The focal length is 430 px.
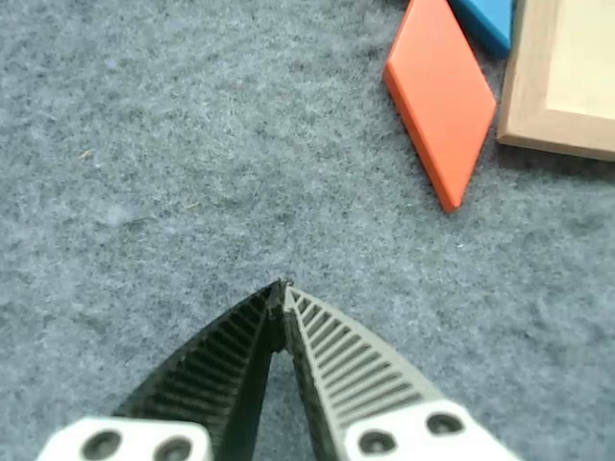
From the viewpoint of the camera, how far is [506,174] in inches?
5.24

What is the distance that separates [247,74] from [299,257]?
0.203ft

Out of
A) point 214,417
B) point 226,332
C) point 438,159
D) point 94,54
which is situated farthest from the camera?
point 94,54

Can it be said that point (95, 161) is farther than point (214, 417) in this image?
Yes

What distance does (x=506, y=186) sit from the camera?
133 mm

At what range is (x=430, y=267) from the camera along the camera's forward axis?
131 mm

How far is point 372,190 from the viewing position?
0.441 ft

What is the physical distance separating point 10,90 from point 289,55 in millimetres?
97

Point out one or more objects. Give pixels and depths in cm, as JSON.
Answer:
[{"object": "orange parallelogram", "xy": [439, 96], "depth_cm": 12.7}]

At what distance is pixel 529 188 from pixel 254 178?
0.084 m

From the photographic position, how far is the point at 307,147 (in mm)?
137

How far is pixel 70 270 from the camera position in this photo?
140 millimetres

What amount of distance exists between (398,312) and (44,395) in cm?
11.4

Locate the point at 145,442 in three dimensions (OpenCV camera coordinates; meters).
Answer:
(-0.026, 0.034, 0.070)

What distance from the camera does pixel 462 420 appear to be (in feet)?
0.241

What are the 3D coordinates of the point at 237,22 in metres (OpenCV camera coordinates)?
(-0.023, -0.069, 0.143)

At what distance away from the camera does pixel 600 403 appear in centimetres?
12.3

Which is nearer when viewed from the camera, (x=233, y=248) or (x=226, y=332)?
(x=226, y=332)
